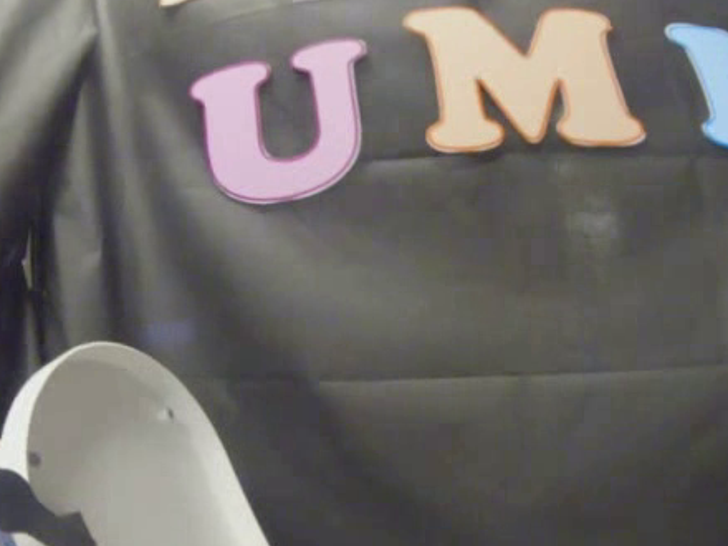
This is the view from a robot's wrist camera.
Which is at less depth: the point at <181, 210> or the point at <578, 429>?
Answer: Of the point at <181, 210> and the point at <578, 429>, the shallower in depth is the point at <578, 429>.
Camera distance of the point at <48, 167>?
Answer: In camera coordinates, the point at <48, 167> has a depth of 871 mm.
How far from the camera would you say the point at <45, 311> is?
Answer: Judging by eye, the point at <45, 311> is 795 mm from the camera.
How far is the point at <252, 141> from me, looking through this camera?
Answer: The point at <252, 141> sits 935 mm from the camera.
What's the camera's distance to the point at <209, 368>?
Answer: From the lens, the point at <209, 368> is about 865 mm away.
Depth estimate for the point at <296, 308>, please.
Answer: In this image, the depth of the point at <296, 308> is roughly 857 mm.
